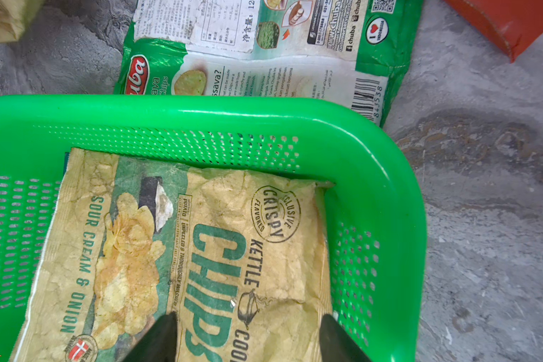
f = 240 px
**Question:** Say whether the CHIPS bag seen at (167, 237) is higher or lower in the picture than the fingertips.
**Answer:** higher

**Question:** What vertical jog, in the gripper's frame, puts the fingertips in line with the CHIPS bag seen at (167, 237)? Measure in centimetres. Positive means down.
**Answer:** 4.5

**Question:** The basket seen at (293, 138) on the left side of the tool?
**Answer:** nope

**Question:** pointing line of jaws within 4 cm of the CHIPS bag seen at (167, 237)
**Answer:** nope

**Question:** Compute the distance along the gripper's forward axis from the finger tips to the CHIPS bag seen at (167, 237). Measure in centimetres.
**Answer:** 11.4

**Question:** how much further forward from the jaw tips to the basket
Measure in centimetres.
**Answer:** 8.2

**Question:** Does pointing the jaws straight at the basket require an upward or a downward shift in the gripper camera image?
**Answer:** up

